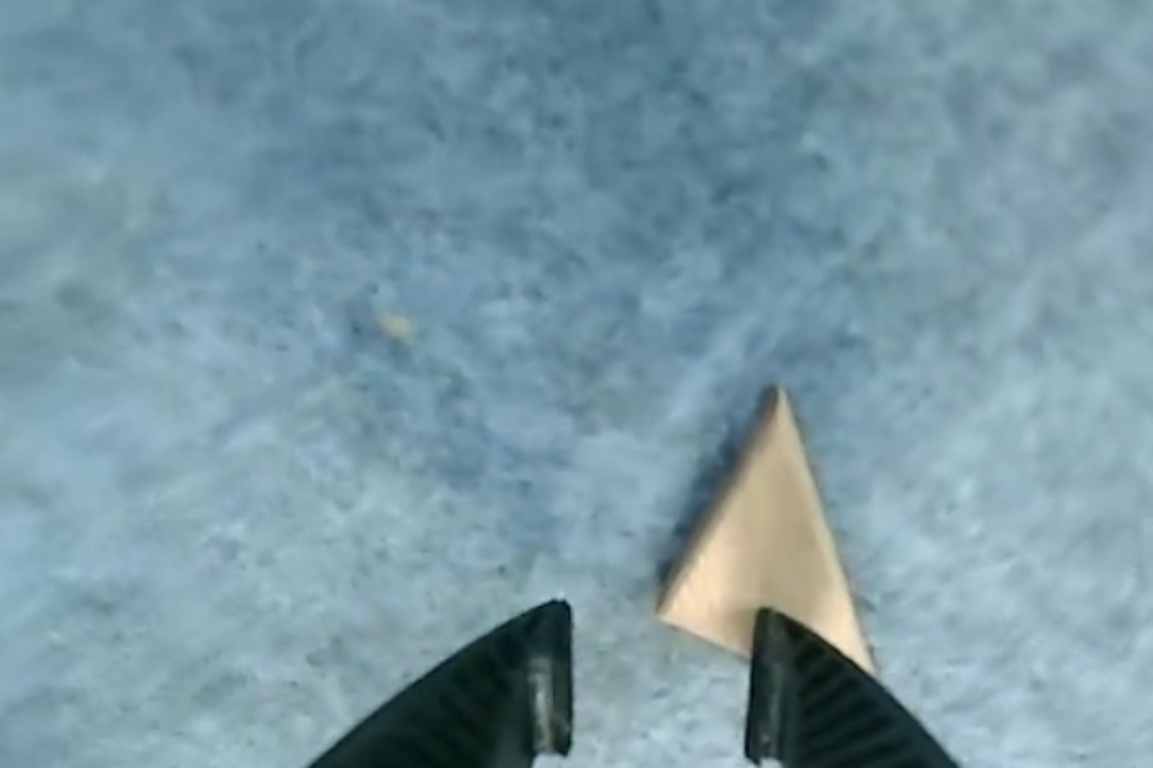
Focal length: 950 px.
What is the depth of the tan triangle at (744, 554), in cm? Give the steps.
Physical size ≈ 2.3 cm
Endpoints: (663, 581), (829, 527)
Size in the image = sqrt((829 - 663)^2 + (581 - 527)^2) = 175 px
Distance = focal length * physical size / size in the image = 950 * 2.3 / 175 = 12.5 cm
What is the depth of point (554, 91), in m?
0.098
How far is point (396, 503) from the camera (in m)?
0.124
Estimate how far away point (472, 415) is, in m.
0.117
